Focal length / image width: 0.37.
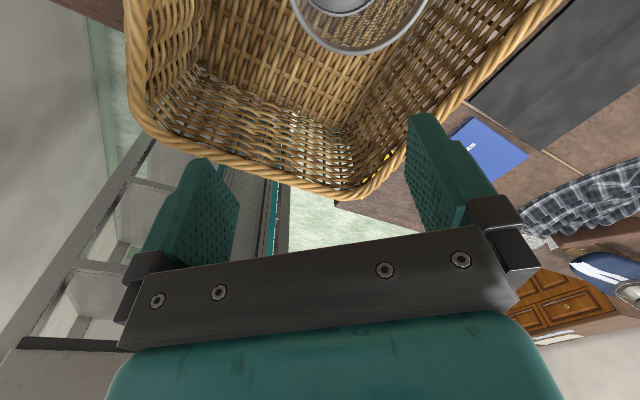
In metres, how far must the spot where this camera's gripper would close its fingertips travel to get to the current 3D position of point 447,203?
0.07

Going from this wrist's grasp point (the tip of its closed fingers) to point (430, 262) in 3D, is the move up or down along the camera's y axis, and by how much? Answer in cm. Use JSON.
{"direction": "down", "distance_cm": 3.2}

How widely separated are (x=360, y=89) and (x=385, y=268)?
0.26 meters

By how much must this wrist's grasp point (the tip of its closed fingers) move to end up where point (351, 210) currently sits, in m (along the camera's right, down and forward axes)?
(0.085, 0.044, 0.522)

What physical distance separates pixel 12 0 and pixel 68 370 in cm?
84.6

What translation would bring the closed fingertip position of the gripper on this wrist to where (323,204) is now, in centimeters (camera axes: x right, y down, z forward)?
(3.0, 5.0, 172.2)

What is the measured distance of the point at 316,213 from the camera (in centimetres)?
193.0

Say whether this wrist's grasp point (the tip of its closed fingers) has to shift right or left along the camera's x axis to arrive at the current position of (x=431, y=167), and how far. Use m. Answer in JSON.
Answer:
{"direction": "right", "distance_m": 0.045}

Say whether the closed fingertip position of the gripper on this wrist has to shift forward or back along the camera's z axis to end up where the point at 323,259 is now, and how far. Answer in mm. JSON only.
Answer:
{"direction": "back", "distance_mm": 63}

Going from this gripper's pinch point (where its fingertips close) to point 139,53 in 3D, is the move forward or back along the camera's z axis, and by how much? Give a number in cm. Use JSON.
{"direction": "forward", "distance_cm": 2.3}

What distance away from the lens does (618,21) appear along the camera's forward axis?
0.35 metres

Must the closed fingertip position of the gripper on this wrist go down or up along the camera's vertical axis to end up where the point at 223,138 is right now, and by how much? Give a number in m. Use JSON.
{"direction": "up", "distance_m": 0.038}

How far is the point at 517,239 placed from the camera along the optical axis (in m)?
0.07

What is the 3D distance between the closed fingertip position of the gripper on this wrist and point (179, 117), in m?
0.15

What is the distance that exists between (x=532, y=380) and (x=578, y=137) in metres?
0.69

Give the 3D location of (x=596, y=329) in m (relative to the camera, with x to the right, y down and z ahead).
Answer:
(1.692, 0.793, 1.552)

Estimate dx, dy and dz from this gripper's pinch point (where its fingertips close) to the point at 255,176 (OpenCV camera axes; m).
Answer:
(-0.236, -0.070, 0.816)

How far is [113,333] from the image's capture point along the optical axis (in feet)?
5.87

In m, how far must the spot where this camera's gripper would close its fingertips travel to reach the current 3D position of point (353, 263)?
0.07

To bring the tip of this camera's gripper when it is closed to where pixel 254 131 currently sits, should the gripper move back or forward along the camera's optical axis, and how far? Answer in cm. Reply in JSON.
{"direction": "forward", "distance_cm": 12.3}
